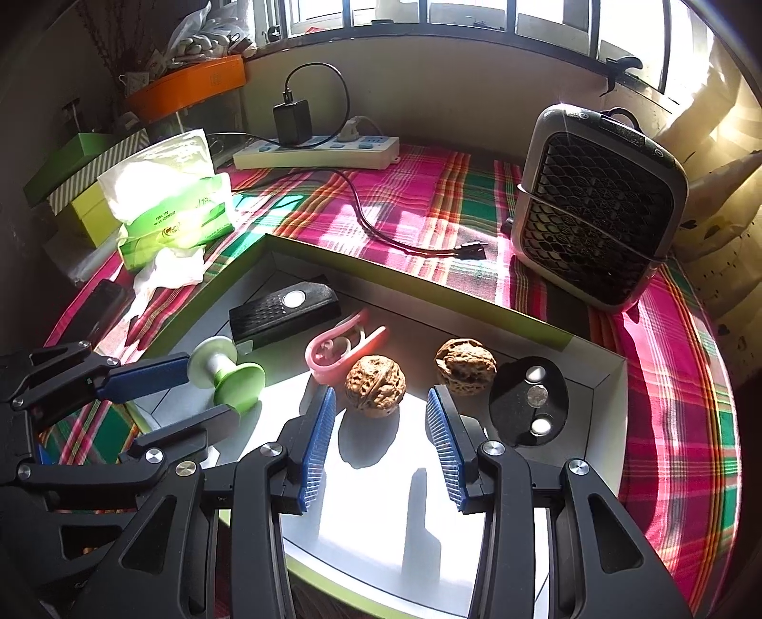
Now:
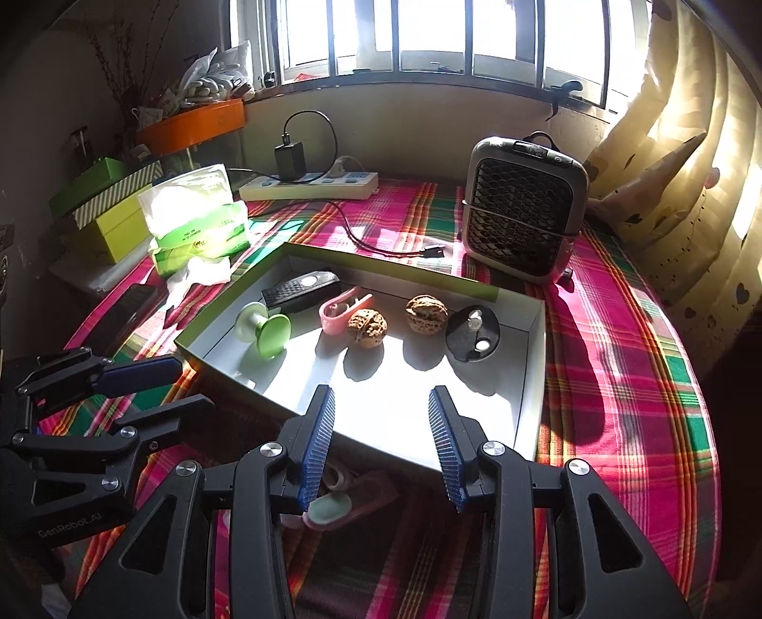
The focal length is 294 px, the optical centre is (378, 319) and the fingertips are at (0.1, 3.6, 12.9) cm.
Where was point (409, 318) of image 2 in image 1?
[440, 375]
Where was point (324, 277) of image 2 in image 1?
[316, 294]
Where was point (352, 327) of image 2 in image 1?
[352, 391]
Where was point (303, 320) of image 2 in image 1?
[285, 355]
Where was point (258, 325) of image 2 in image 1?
[217, 376]
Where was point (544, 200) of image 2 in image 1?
[633, 205]
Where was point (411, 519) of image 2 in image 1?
out of view
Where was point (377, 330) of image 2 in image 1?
[390, 396]
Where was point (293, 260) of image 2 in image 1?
[279, 258]
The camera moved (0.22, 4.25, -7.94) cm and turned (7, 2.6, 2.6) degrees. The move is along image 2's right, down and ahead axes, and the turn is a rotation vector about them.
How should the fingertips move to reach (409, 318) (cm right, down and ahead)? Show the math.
In image 1: (440, 375)
Lens distortion: small
Corrected for the turn = (440, 375) rotated by (-7, -2.6, -2.6) degrees = (431, 410)
Parallax in y = 410 - 318 = 92 px
Pixels from centre = 410 - 319 = 91 px
Depth = (focal length · move down - pixels from centre · move ahead) / parallax = (294 · 4.25 - 91 · (-7.94)) / 92 = (1249.5 - (-722.54)) / 92 = 1972.04 / 92 = 21.4 cm
Right of the camera = (x - centre x) · depth / focal length = (409 - 378) · 21.4 / 294 = 2.3 cm
Down from the camera = (y - centre y) · depth / focal length = (318 - 319) · 21.4 / 294 = -0.1 cm
Offset = (right, down, depth) - fingertips = (2.3, -0.1, 21.4) - (0.1, 3.6, 12.9) = (2.2, -3.7, 8.5) cm
Between the fingers? no
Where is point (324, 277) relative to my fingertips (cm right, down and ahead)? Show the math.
In image 1: (316, 294)
Lens distortion: small
Corrected for the turn = (316, 294) rotated by (-7, -2.6, -2.6) degrees = (302, 333)
Parallax in y = 333 - 277 = 56 px
Pixels from centre = 333 - 319 = 14 px
Depth = (focal length · move down - pixels from centre · move ahead) / parallax = (294 · 4.25 - 14 · (-7.94)) / 56 = (1249.5 - (-111.16)) / 56 = 1360.66 / 56 = 24.3 cm
Right of the camera = (x - centre x) · depth / focal length = (324 - 378) · 24.3 / 294 = -4.5 cm
Down from the camera = (y - centre y) · depth / focal length = (277 - 319) · 24.3 / 294 = -3.5 cm
Offset = (right, down, depth) - fingertips = (-4.5, -3.5, 24.3) - (0.1, 3.6, 12.9) = (-4.6, -7.1, 11.4) cm
Between the fingers? no
